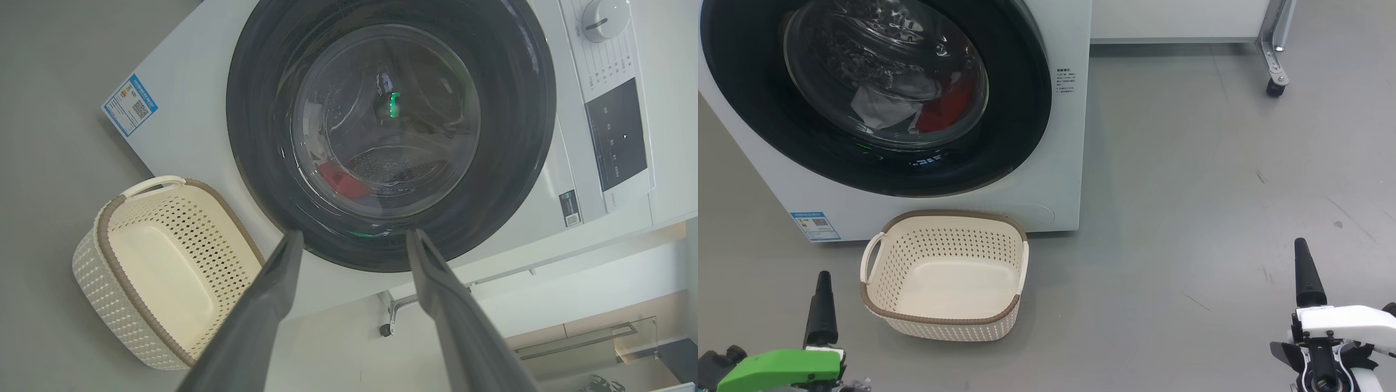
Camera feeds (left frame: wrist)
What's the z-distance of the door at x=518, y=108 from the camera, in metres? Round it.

roughly 0.36 metres

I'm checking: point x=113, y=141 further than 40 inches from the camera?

no

